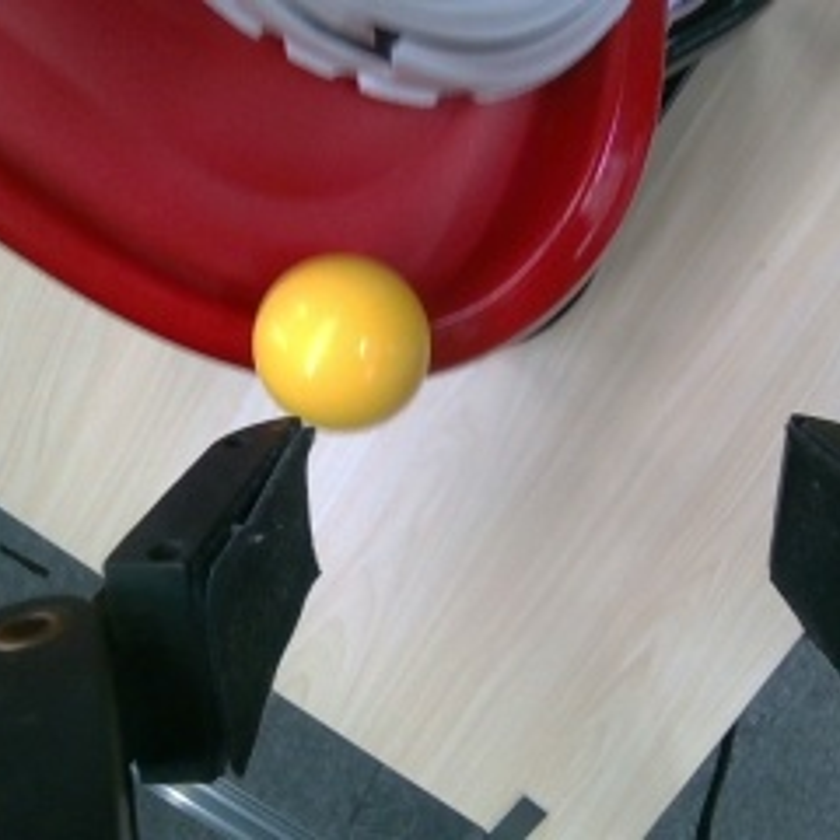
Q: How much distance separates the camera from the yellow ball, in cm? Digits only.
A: 12.5
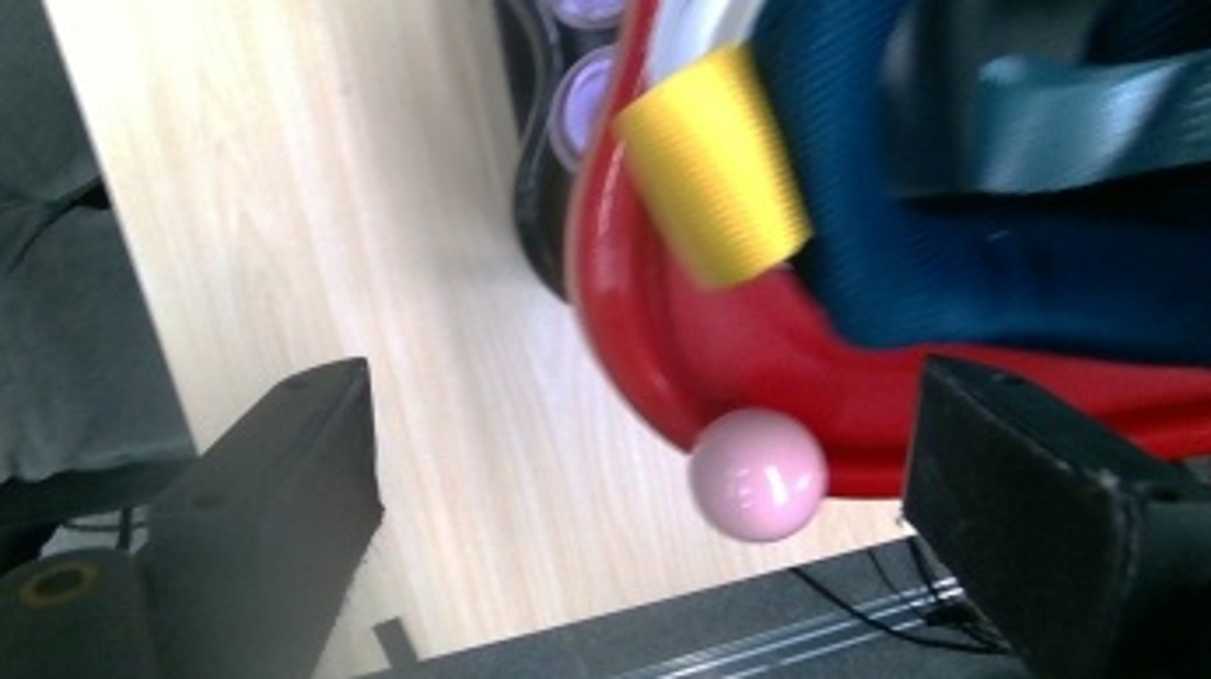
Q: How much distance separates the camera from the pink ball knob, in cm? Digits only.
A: 16.7
